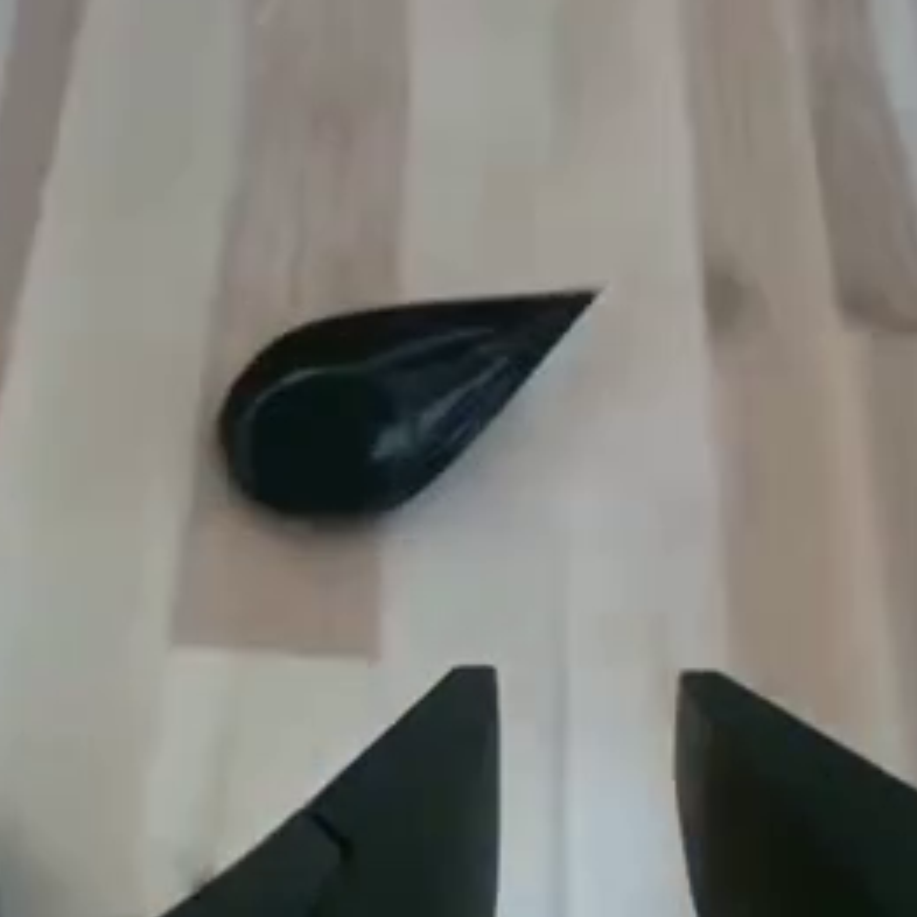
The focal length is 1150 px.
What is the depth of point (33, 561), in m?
0.245
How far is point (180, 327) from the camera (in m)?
0.278
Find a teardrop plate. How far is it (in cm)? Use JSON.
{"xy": [379, 404], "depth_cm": 26.9}
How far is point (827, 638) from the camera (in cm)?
29.0
